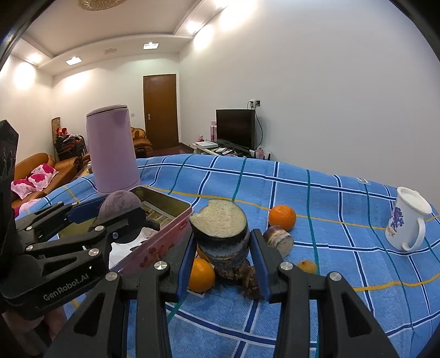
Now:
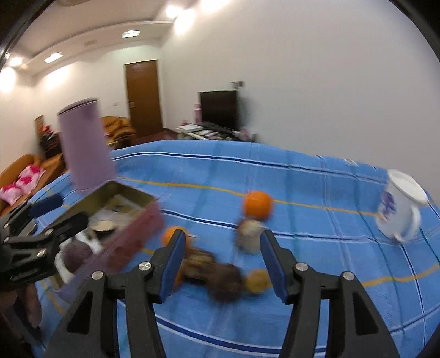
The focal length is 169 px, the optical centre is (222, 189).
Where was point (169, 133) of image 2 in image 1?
[183, 148]
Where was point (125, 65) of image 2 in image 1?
[143, 77]
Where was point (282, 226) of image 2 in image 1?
[304, 237]
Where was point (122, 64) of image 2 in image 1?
[140, 75]
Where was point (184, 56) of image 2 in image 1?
[202, 72]
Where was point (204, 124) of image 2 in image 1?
[219, 141]
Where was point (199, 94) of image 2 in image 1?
[216, 111]
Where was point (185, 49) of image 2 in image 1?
[204, 66]
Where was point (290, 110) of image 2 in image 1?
[305, 131]
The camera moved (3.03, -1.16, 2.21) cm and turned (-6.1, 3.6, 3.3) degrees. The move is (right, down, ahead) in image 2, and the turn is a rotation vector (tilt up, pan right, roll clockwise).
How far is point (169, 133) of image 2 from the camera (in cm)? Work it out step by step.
In image 1: (183, 148)
Lens distortion: small
With the camera's turn undone = (183, 148) rotated by (6.1, -3.6, -3.3) degrees = (167, 130)
Shift in y = 130 - 133 = -3 px, too small to triangulate
Estimated depth ≈ 384.6 cm
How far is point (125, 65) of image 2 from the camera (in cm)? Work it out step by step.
In image 1: (143, 77)
Lens distortion: too large to triangulate
Estimated depth ≈ 276.0 cm
